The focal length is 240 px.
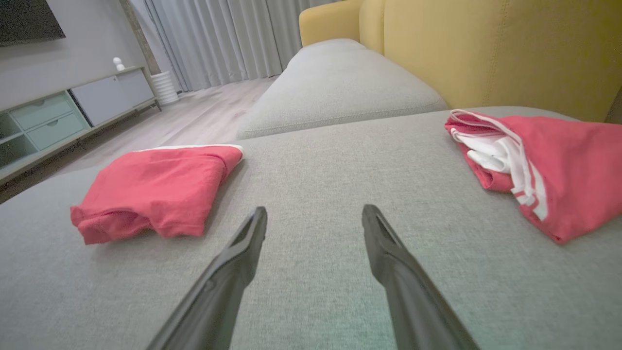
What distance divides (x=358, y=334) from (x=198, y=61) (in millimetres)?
4220

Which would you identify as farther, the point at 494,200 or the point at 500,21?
the point at 500,21

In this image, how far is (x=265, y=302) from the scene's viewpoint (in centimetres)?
16.6

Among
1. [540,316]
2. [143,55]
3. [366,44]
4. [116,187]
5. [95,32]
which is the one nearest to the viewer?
[540,316]

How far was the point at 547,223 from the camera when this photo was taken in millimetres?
164

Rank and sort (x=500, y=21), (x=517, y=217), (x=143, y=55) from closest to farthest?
(x=517, y=217), (x=500, y=21), (x=143, y=55)

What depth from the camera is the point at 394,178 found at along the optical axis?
24.7 centimetres

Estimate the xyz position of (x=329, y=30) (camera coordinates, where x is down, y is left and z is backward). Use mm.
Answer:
(-1684, -185, -2433)

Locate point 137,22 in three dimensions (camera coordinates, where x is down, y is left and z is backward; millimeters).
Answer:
(-2038, 2062, -2718)

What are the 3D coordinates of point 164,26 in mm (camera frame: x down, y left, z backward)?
(-2295, 2010, -3164)

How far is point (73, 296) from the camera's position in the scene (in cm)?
19.7

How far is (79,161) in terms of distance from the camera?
179.9 centimetres

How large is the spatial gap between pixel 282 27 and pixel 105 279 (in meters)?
3.795

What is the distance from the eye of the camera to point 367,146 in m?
0.317

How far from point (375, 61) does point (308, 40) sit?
1.964 m

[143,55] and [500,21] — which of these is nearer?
[500,21]

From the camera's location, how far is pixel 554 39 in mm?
414

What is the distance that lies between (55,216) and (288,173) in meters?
0.333

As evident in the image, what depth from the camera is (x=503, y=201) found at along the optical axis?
0.202 meters

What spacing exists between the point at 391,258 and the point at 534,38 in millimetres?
602

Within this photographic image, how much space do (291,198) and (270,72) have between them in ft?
12.367

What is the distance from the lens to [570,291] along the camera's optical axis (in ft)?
0.457
